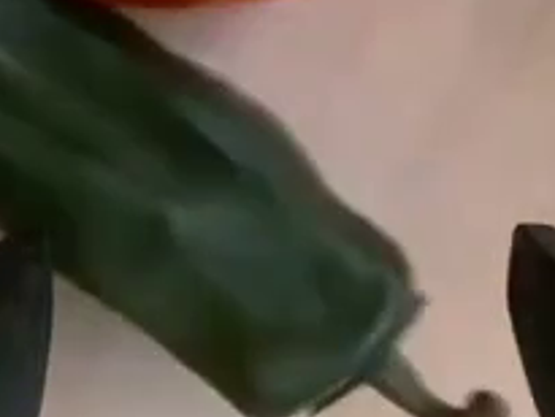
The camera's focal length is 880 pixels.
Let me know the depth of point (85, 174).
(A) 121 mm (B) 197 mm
(A)

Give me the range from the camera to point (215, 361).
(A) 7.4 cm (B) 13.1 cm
(B)

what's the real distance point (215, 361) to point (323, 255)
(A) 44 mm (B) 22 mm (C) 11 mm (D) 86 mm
(B)

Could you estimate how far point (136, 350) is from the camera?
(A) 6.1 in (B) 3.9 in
(A)

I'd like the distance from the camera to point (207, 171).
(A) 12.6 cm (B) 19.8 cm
(A)

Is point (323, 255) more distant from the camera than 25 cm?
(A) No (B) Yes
(A)

